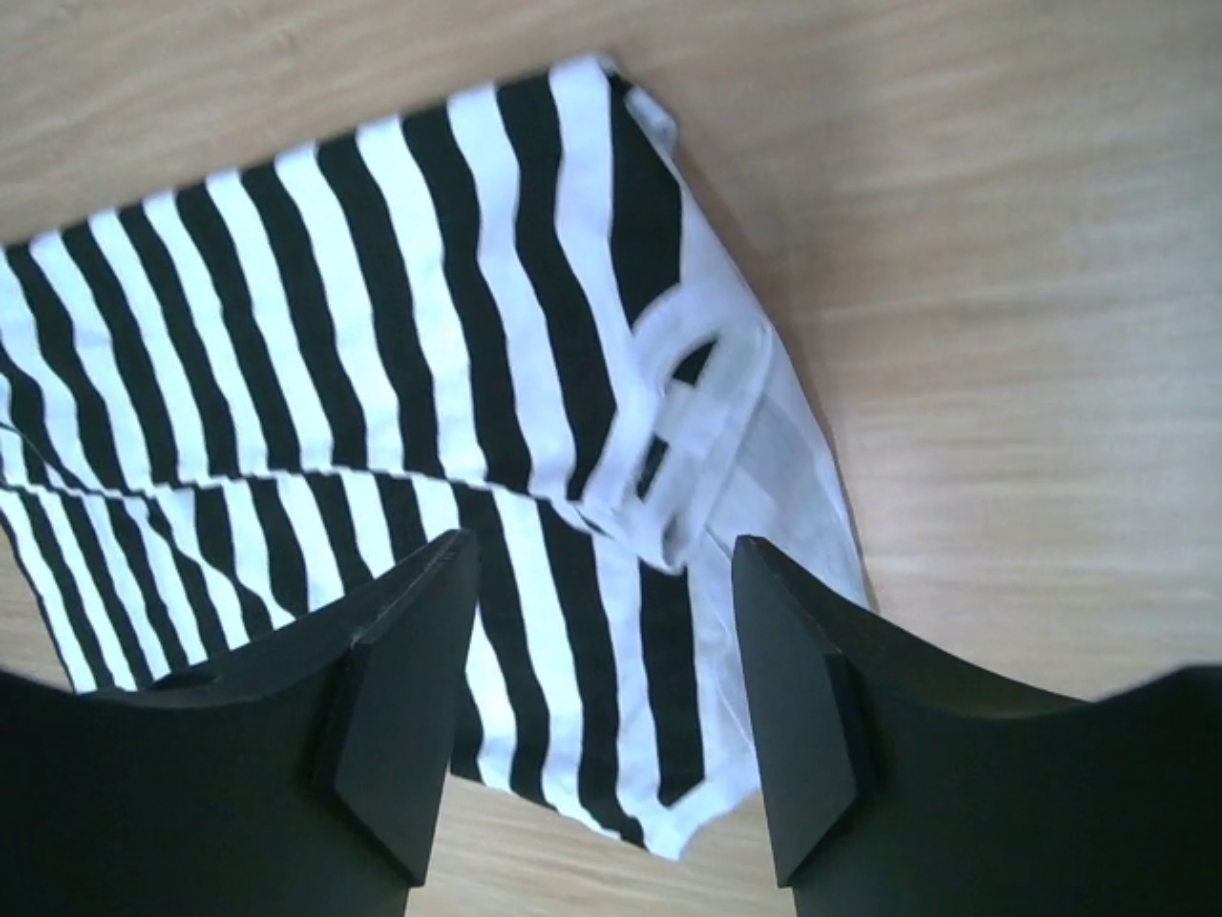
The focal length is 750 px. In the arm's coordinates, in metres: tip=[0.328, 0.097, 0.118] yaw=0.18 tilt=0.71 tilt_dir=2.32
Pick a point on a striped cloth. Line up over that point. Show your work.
Striped cloth: at (468, 314)
Where the gripper would land: (717, 448)
Gap right in the picture ≈ -0.092 m
Gap up in the picture ≈ 0.033 m
Picture right, in the arm's axes = (cos(yaw), sin(yaw)) = (cos(0.18), sin(0.18)) = (0.984, 0.179)
Picture up, in the arm's axes = (-sin(yaw), cos(yaw)) = (-0.179, 0.984)
Move = gap right * picture right + gap up * picture up = -0.092 * (0.984, 0.179) + 0.033 * (-0.179, 0.984) = (-0.096, 0.016) m
Goal = tip + move = (0.328, 0.097) + (-0.096, 0.016) = (0.232, 0.113) m
Distance to move = sqrt((-0.096)^2 + 0.016^2) = 0.097 m
Lined up already (within 0.02 m)? 0.097 >= 0.02, so no
